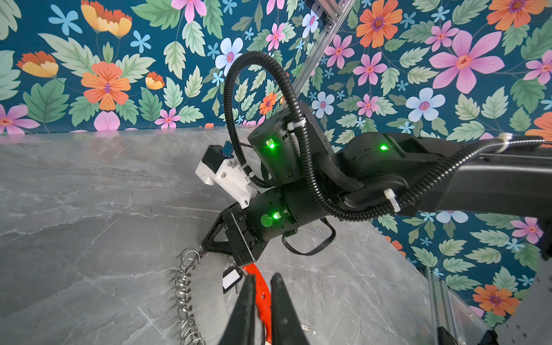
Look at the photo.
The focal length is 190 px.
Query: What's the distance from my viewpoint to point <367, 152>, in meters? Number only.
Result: 0.182
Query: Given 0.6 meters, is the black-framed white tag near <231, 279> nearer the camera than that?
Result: yes
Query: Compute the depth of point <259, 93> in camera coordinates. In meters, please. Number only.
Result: 0.650
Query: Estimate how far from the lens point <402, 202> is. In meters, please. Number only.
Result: 0.155
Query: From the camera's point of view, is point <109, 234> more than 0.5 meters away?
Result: no
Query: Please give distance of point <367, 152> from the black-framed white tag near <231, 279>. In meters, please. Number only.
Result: 0.256
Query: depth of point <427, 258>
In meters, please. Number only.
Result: 0.633
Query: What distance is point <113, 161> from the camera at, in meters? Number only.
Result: 0.336
